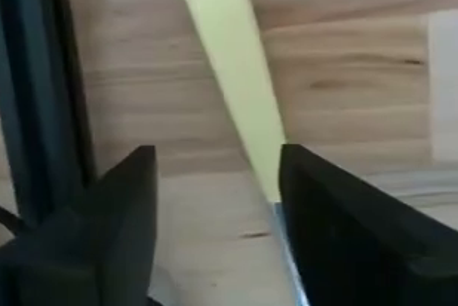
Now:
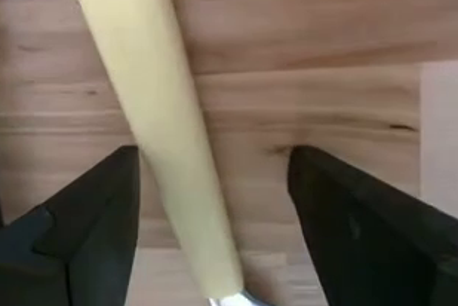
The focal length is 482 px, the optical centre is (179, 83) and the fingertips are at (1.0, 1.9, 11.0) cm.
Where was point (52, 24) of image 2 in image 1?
out of view
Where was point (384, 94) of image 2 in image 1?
[399, 37]
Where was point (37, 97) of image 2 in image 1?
[126, 53]
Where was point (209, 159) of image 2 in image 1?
[274, 102]
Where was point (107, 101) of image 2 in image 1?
[186, 54]
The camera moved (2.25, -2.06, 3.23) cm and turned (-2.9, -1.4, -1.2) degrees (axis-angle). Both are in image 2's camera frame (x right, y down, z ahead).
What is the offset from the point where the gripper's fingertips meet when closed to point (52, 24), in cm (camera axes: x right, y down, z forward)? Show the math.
In image 1: out of view, so can't triangulate
Estimated depth: about 11.3 cm
Right of the camera = (x - centre x) * depth / focal length = (52 - 179) * 11.3 / 482 = -3.0 cm
Down from the camera = (y - centre y) * depth / focal length = (24 - 83) * 11.3 / 482 = -1.4 cm
Offset = (right, down, depth) - fingertips = (-3.0, -1.4, 11.3) - (1.0, 1.9, 11.0) = (-4.0, -3.3, 0.3) cm
Between the fingers? no
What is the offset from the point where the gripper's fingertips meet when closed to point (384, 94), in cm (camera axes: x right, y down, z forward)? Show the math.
In image 1: (399, 37)
Lens distortion: small
Corrected for the turn = (399, 37) rotated by (2.9, 1.4, 1.2) degrees = (416, 16)
Disparity in y = 16 - 94 = -78 px
Pixels from centre = 16 - 83 = -67 px
Depth = (focal length * move down - pixels from centre * move ahead) / disparity = (482 * (-2.06) - (-67) * 3.23) / (-78) = (-992.92 - (-216.41)) / (-78) = -776.51 / (-78) = 10.0 cm
Right of the camera = (x - centre x) * depth / focal length = (384 - 179) * 10.0 / 482 = 4.3 cm
Down from the camera = (y - centre y) * depth / focal length = (94 - 83) * 10.0 / 482 = 0.2 cm
Offset = (right, down, depth) - fingertips = (4.3, 0.2, 10.0) - (1.0, 1.9, 11.0) = (3.3, -1.7, -1.0) cm
Between the fingers? no
